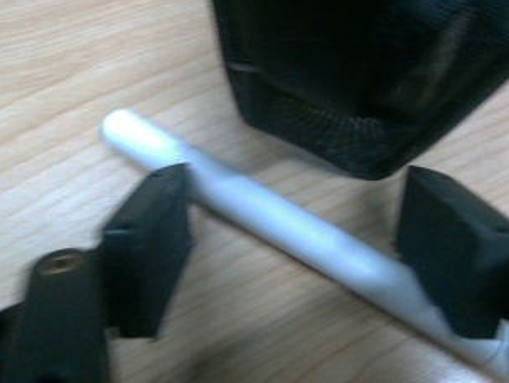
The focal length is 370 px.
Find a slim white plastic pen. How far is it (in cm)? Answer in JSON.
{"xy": [341, 257], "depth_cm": 9.8}
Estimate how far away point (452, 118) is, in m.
0.080
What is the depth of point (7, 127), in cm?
12.1
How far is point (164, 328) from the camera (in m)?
0.097
